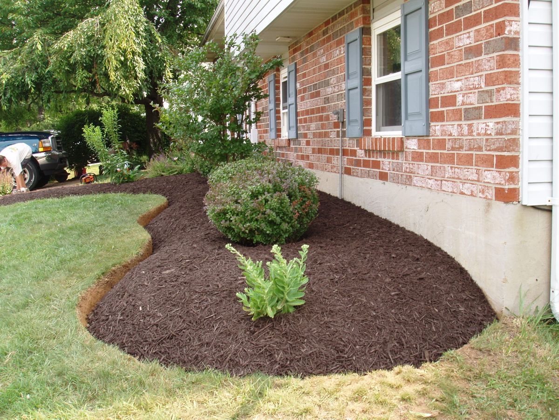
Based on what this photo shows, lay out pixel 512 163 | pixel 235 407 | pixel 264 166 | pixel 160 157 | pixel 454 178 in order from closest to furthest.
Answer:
1. pixel 235 407
2. pixel 512 163
3. pixel 454 178
4. pixel 264 166
5. pixel 160 157

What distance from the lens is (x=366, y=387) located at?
10.1ft

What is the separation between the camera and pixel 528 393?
2914 mm

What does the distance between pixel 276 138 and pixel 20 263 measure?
5726mm

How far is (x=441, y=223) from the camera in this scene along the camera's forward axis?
443 cm

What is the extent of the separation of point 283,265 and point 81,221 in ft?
14.7

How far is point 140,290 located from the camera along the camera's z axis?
14.3 ft

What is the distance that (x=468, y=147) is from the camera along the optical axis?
3967mm

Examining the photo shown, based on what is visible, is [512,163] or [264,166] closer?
[512,163]

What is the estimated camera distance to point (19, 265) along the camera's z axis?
5.32 metres

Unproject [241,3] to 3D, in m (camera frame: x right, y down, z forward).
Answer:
(-0.70, -3.82, 9.17)

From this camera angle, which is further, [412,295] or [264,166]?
[264,166]

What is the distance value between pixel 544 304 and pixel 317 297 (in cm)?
171

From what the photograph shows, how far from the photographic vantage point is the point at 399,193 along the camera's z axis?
17.0 ft

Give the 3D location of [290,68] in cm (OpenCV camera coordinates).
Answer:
(19, -247, 866)

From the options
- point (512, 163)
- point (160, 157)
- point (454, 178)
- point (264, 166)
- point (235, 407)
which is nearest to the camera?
point (235, 407)

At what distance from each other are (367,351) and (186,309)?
146cm

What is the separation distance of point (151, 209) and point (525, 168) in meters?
5.72

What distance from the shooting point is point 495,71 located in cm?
361

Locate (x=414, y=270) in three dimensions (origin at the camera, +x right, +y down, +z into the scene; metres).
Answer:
(1.15, 0.51, 4.19)

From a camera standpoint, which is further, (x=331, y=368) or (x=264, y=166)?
(x=264, y=166)

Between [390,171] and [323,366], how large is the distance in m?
2.64

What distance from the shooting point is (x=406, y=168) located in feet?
16.3
